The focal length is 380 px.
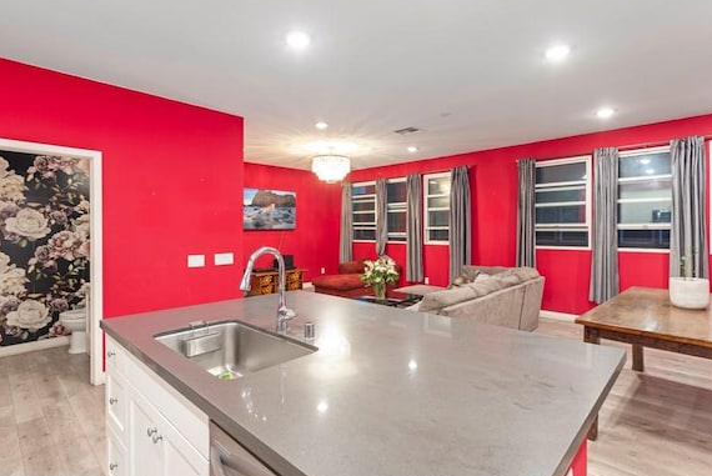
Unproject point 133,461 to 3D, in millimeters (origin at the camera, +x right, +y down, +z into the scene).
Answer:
(-921, 922, 1589)

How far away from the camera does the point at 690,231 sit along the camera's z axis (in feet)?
14.2

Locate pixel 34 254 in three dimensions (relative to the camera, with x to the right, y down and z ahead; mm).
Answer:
(-3591, 178, 4262)

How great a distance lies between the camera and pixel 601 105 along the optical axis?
4.00 metres

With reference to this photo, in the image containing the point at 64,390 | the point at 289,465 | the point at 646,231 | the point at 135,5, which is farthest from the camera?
the point at 646,231

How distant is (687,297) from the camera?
2.83 m

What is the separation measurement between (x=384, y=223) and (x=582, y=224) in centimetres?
359

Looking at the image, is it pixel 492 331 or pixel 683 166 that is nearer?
pixel 492 331

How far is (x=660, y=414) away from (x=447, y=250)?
4.28 metres

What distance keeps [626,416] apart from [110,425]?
3.26 meters

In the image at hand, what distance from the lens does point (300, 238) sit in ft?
27.3

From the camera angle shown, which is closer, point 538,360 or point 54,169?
point 538,360

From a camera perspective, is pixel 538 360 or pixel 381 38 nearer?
pixel 538 360

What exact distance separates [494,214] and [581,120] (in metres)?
2.00

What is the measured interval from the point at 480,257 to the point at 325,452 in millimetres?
6019

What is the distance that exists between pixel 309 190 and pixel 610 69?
244 inches

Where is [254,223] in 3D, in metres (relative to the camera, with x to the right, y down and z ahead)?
(-2.02, -0.30, 7.54)

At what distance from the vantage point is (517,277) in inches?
173

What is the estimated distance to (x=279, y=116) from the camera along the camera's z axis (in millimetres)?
4389

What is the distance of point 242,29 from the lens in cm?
248

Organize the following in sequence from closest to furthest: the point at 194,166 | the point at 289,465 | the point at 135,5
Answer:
1. the point at 289,465
2. the point at 135,5
3. the point at 194,166

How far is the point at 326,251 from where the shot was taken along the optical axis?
8.78 metres

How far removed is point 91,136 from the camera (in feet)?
10.8
